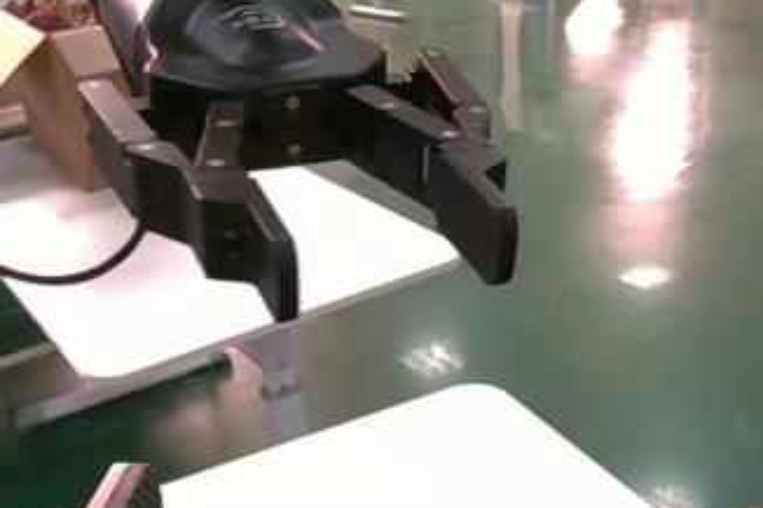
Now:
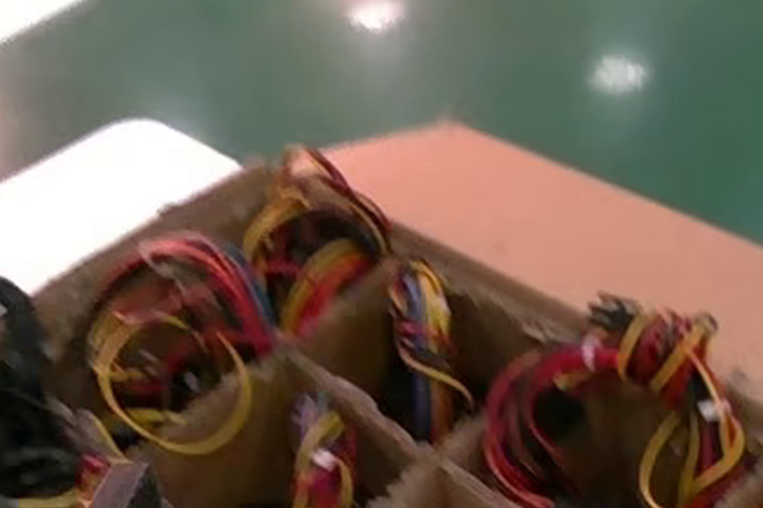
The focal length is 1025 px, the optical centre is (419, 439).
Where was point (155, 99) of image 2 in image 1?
[453, 336]
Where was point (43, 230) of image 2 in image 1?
[393, 471]
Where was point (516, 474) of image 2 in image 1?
out of view
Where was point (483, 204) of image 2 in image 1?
out of view
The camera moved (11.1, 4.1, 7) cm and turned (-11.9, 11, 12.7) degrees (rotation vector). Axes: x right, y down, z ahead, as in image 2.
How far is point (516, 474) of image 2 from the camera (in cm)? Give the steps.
In image 1: out of view, so can't triangulate
Depth by eye ~ 39.0 cm
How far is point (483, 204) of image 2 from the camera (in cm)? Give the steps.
In image 1: out of view, so can't triangulate
Depth by eye ~ 48.9 cm
